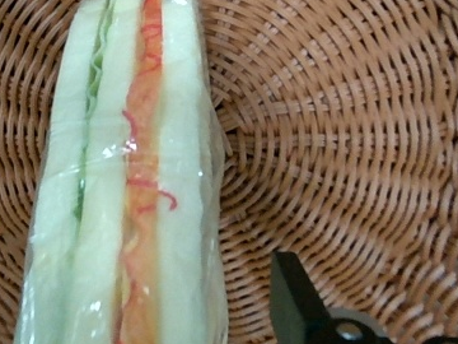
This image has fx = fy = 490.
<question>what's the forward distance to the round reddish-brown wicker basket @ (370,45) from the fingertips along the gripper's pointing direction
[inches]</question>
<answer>1.7</answer>
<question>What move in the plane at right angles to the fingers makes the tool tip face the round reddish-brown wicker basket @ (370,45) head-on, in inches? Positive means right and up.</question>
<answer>[3.6, 2.7]</answer>
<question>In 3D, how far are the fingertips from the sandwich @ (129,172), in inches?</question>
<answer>1.5</answer>
